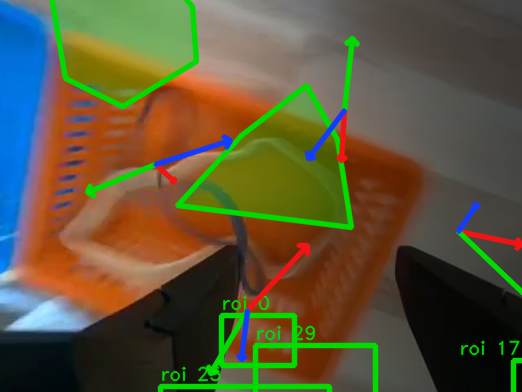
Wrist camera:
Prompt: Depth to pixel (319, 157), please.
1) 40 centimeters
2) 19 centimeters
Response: 2)

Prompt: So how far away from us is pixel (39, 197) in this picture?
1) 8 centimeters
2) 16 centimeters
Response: 2)

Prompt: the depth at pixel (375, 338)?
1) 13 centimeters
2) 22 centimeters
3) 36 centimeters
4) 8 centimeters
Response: 2)

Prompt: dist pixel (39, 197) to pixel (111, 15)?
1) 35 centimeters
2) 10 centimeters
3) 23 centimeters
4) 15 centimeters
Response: 2)

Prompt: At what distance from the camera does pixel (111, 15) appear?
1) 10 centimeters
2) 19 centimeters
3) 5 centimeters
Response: 2)

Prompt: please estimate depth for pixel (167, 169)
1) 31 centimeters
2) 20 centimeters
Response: 2)

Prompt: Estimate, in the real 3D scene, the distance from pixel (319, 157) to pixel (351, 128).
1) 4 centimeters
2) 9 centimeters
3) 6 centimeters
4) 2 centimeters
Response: 4)

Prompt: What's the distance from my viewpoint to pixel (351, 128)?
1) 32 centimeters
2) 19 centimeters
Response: 2)

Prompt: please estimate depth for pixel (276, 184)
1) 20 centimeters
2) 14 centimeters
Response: 1)

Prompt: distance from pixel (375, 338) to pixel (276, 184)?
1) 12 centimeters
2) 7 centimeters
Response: 1)

